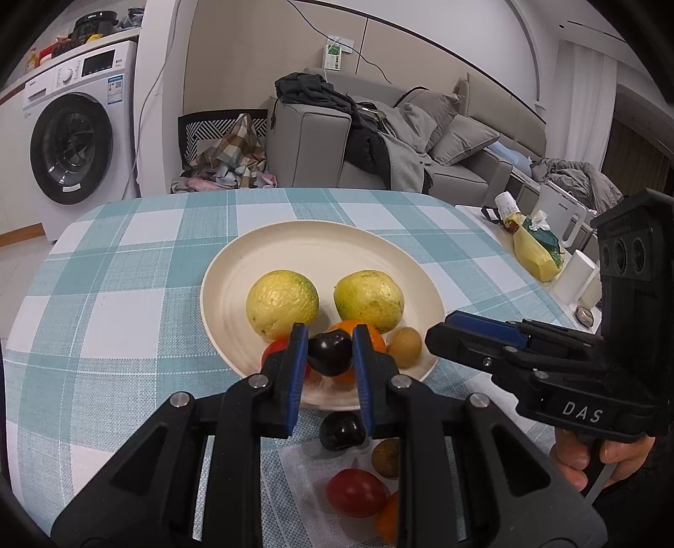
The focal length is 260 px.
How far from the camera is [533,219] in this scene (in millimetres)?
587

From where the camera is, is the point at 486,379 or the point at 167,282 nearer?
the point at 486,379

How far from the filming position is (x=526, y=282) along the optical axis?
1.023 ft

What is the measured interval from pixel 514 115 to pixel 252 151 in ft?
7.896

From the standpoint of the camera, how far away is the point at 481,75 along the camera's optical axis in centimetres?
147.5

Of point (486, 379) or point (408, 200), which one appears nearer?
point (486, 379)

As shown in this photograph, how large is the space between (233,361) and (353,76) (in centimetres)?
162.8

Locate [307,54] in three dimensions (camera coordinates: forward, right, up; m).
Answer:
(1.138, -0.130, 1.224)

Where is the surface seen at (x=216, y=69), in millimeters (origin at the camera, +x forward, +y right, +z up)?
(1028, -631, 1082)

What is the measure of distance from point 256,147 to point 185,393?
1.506 meters

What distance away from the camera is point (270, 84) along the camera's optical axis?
120.7 cm

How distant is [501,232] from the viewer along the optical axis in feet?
2.221

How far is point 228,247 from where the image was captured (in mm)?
214

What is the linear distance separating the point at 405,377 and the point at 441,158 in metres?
1.455

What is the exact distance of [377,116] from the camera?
3.347 ft

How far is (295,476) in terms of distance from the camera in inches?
4.33

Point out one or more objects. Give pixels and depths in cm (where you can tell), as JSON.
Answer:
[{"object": "cream plate", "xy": [320, 249], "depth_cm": 26.7}, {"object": "bench", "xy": [127, 295], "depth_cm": 18.0}, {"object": "red tomato", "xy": [279, 344]}, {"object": "orange", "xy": [388, 523]}, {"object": "white napkin", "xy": [303, 476], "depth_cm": 11.1}, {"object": "dark plum", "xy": [330, 352], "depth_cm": 11.8}]

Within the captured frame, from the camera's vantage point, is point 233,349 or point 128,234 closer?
point 233,349
